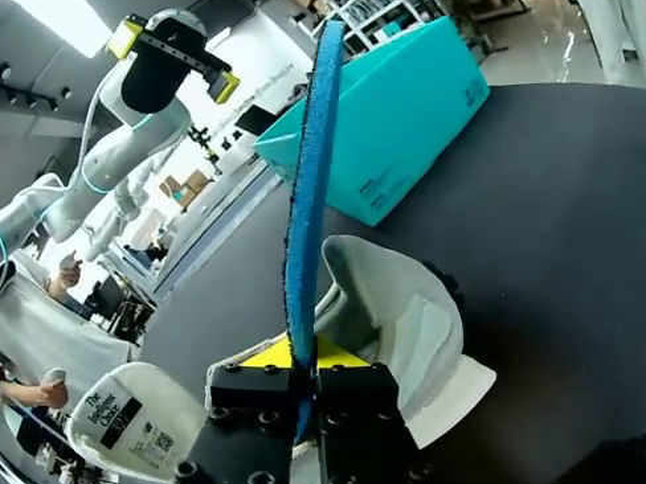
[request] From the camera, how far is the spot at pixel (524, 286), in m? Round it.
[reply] 0.16m.
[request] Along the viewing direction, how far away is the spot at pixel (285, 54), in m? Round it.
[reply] 3.95m.
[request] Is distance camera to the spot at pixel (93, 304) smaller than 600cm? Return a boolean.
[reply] True
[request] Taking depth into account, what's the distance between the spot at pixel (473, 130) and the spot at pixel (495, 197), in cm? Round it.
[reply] 14cm.
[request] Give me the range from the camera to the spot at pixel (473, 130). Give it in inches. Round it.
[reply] 12in.
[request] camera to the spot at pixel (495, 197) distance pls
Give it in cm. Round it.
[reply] 22cm.
